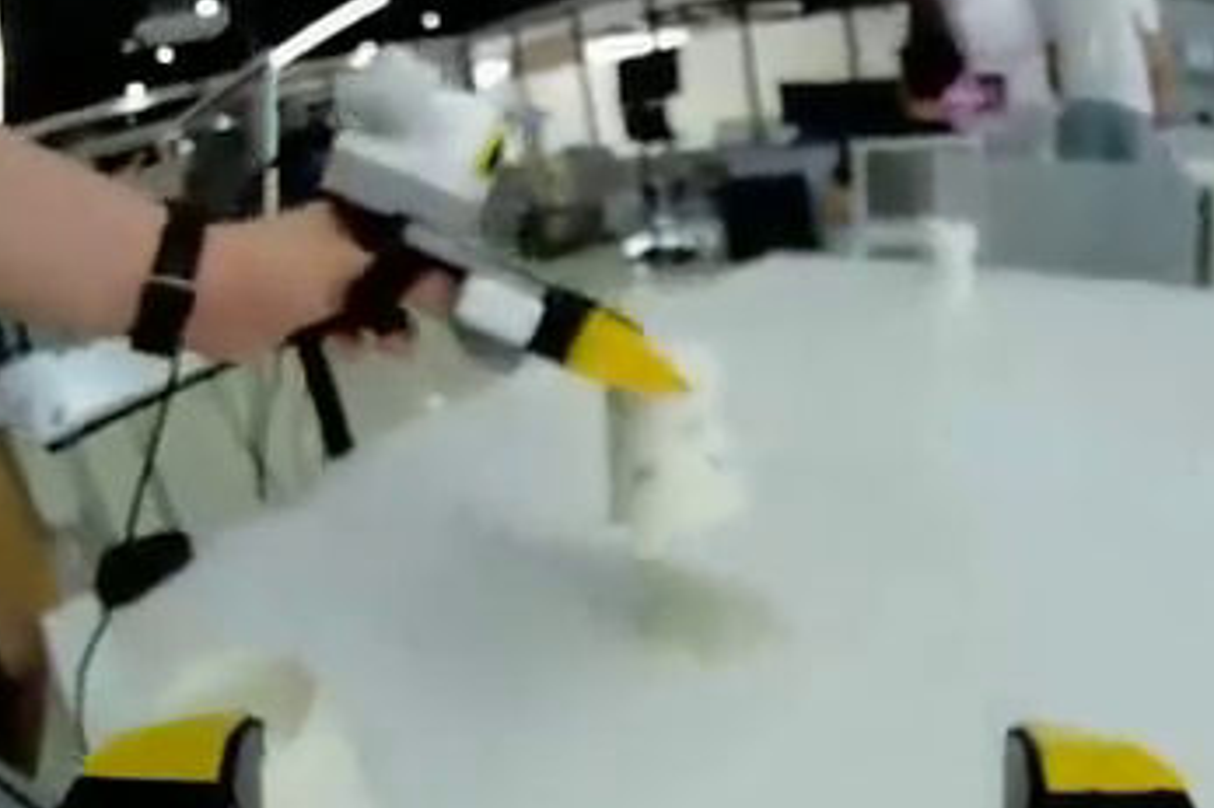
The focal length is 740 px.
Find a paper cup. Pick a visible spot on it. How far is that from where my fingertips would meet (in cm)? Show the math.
Where the fingertips would meet: pixel (687, 706), depth ≈ 12.8 cm
Paper cup: pixel (676, 480), depth ≈ 33.5 cm
Forward = object depth − fingertip depth = 33.5 − 12.8 = 20.7 cm
Right of the fingertips ≈ 1.2 cm
Down from the fingertips ≈ -2.0 cm
Distance = √(forward² + right² + down²) = √(20.7² + 1.2² + (-2.0)²) = 20.8 cm
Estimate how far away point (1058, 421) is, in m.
0.54
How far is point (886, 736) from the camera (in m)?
0.30
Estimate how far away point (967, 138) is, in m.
1.94
